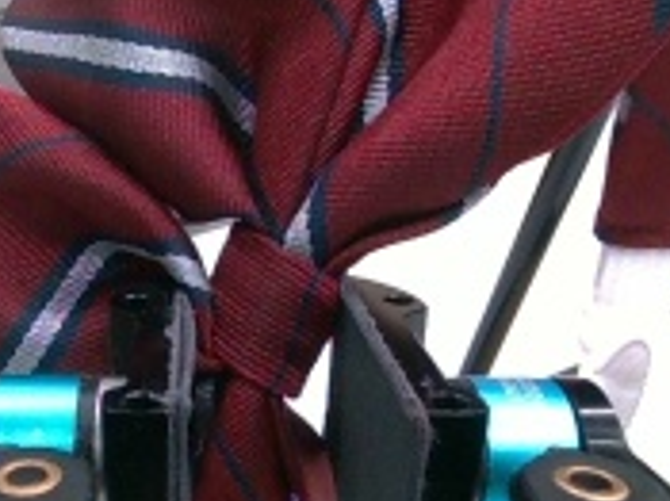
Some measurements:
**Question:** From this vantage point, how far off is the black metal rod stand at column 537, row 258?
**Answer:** 20.7 centimeters

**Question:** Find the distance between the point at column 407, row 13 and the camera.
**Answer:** 9.4 centimeters

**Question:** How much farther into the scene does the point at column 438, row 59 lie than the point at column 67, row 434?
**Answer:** 2.8 centimeters

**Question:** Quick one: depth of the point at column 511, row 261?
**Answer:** 20.9 centimeters

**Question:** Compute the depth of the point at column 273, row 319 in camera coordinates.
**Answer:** 9.7 centimeters

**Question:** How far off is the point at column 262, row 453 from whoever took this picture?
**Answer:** 10.2 centimeters

